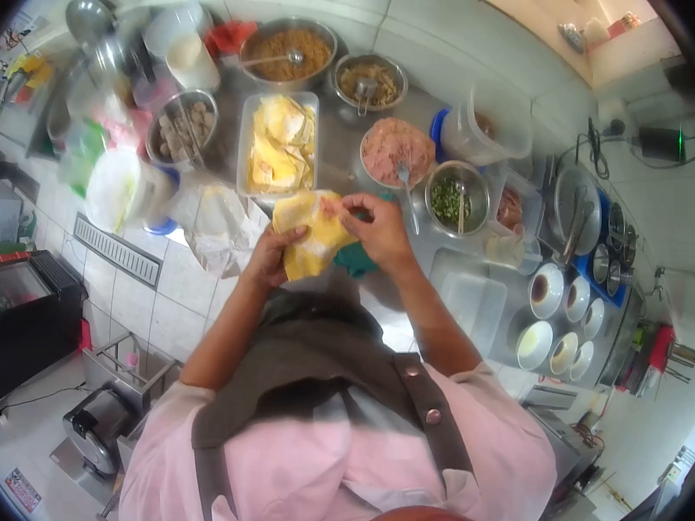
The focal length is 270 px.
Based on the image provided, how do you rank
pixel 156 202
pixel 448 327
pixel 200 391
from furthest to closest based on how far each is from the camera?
pixel 156 202 > pixel 448 327 > pixel 200 391

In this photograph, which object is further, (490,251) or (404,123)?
(490,251)

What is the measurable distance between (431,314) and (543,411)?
2808 millimetres

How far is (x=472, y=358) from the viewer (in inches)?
14.80

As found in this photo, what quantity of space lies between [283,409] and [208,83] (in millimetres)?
656

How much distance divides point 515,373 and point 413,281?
1931 millimetres

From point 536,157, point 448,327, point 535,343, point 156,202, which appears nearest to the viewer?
point 448,327

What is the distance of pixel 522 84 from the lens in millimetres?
433

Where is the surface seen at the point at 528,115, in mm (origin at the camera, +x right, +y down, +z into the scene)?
(433, -347, 457)

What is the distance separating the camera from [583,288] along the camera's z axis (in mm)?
664

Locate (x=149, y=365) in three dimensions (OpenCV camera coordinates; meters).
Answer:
(-1.589, 0.848, 1.586)

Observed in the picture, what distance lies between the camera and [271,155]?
1.698 feet

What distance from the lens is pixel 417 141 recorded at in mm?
475

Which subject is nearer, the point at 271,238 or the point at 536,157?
the point at 271,238

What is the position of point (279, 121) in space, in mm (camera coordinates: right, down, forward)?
(-150, -309, 523)

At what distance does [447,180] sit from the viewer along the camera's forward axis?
60.9 centimetres

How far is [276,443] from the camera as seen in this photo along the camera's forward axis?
161 millimetres

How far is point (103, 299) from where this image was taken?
1442 mm

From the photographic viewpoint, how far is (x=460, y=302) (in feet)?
2.055

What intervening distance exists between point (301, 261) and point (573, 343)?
97.4cm

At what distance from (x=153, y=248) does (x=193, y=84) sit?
4.657 feet

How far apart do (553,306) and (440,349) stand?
1.801ft

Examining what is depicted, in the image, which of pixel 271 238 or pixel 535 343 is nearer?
pixel 271 238
